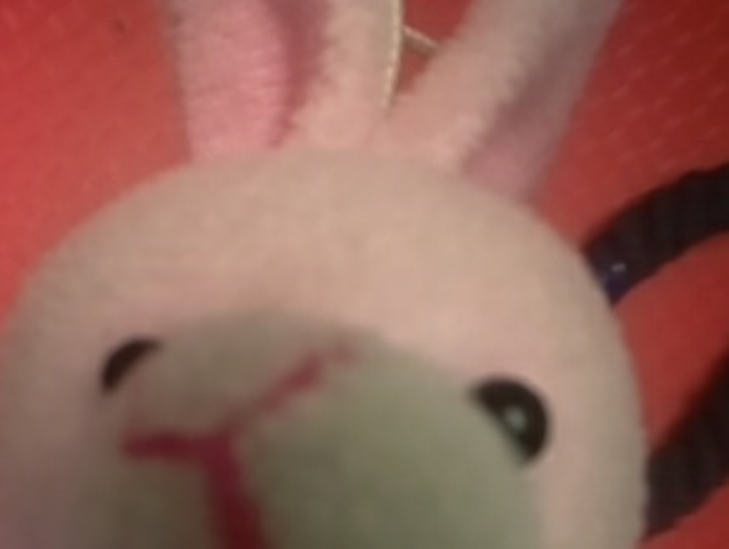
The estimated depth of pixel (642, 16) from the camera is 244 mm.
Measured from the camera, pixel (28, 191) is 198 mm away.
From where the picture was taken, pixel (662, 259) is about 228 mm away.
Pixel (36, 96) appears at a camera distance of 201 mm.
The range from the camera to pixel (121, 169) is 204 mm.
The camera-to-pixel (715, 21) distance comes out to 250 mm.
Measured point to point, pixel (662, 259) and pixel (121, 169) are 138 mm apart.
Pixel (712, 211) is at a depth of 229 mm.
